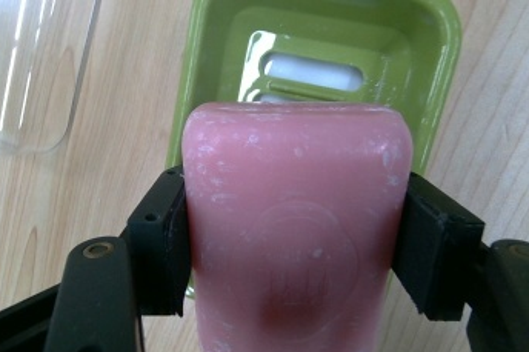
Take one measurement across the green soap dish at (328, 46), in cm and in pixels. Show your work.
True size ≈ 9.1 cm
Edge pixels: (181, 81), (448, 87)
Size in the image = sqrt((448 - 181)^2 + (87 - 81)^2) = 267 px
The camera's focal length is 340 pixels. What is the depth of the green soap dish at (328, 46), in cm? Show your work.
Distance from the camera = focal length * true size / size in the image = 340 * 9.1 / 267 = 11.6 cm
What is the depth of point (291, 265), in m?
0.079
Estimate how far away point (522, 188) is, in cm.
14.0
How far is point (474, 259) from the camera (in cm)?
7.1
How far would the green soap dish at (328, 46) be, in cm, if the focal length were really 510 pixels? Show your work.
Distance from the camera = focal length * true size / size in the image = 510 * 9.1 / 267 = 17.4 cm
